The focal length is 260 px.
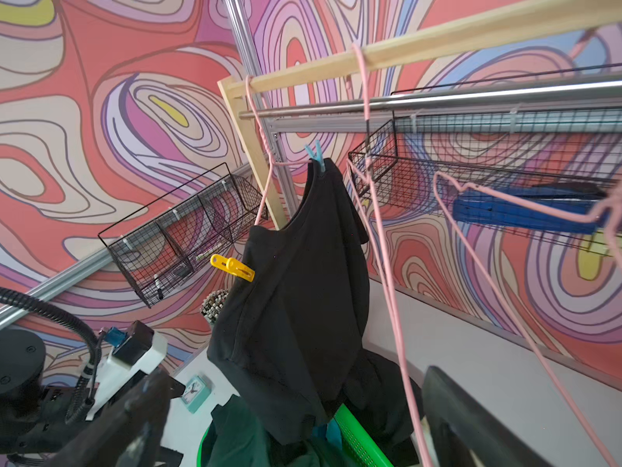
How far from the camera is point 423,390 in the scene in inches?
3.99

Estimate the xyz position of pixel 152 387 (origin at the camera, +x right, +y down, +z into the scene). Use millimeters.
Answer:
(-48, 43, 76)

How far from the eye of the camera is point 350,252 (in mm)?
545

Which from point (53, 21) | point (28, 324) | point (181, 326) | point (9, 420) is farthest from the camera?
point (181, 326)

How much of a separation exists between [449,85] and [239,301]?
0.48 meters

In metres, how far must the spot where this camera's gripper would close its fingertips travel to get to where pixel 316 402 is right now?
0.31

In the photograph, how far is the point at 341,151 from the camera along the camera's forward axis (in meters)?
0.71

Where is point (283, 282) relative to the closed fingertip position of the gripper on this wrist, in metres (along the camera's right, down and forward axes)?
(-0.034, 0.011, 0.253)

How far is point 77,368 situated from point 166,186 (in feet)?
1.55

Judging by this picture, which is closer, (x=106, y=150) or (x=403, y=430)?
(x=403, y=430)

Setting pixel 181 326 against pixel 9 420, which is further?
pixel 181 326

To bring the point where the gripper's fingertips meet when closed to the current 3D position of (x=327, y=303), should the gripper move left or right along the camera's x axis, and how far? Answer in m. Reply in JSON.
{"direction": "right", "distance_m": 0.030}

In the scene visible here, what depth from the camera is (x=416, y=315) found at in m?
0.70

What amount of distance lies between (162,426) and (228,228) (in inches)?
28.39

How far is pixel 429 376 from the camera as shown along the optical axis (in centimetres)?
9.8

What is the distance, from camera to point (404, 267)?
77.2 centimetres

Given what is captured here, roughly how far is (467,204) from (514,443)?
0.35 metres

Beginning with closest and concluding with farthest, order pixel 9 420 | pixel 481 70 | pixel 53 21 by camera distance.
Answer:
pixel 9 420, pixel 481 70, pixel 53 21

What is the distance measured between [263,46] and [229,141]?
0.25 meters

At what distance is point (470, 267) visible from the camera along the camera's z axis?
0.63 metres

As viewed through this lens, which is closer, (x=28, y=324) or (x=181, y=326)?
(x=28, y=324)

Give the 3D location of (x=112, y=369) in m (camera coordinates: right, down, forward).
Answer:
(-0.216, 0.137, 0.271)

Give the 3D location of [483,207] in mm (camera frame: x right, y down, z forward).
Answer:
(228, -32, 360)

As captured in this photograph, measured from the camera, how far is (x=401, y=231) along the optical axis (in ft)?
2.35

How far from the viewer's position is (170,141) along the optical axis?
642 mm

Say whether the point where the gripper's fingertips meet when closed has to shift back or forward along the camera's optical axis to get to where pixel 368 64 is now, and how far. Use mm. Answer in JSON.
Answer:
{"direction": "forward", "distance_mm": 108}

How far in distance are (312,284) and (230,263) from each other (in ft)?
0.55
